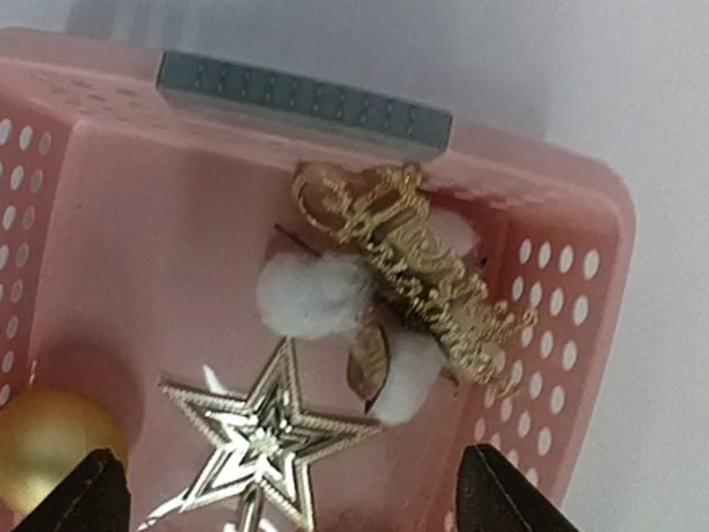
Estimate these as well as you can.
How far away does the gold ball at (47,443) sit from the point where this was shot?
Roughly 17.9cm
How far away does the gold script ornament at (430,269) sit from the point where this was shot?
Roughly 19.6cm
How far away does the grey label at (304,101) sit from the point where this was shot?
Roughly 14.5cm
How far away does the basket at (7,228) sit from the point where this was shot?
Roughly 18.6cm
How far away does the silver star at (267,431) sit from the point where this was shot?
Roughly 22.0cm
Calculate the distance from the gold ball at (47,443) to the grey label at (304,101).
Roughly 15.3cm
